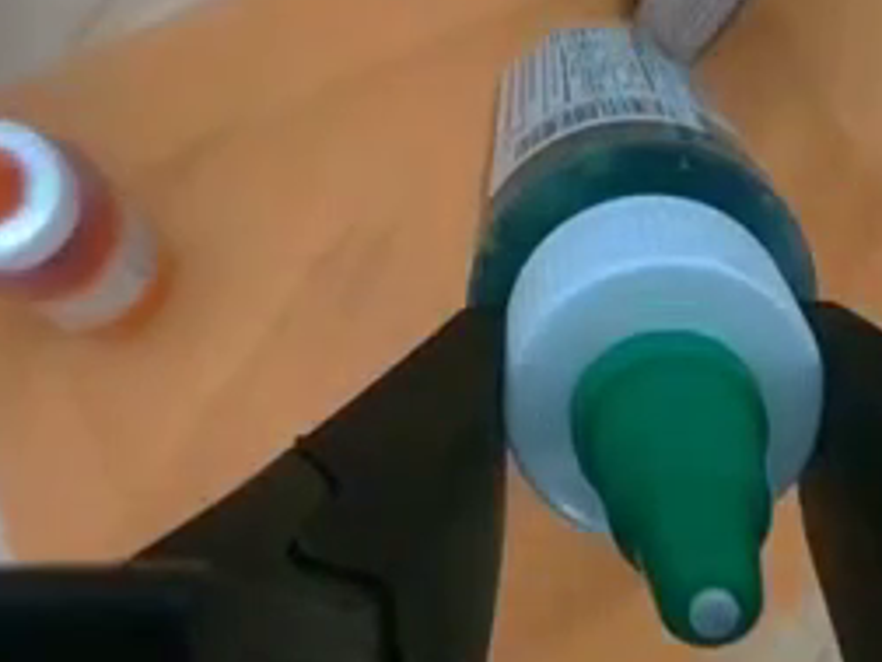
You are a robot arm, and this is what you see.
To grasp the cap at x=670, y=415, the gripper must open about 1.2 cm.
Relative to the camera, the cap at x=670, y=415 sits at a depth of 8.6 cm.
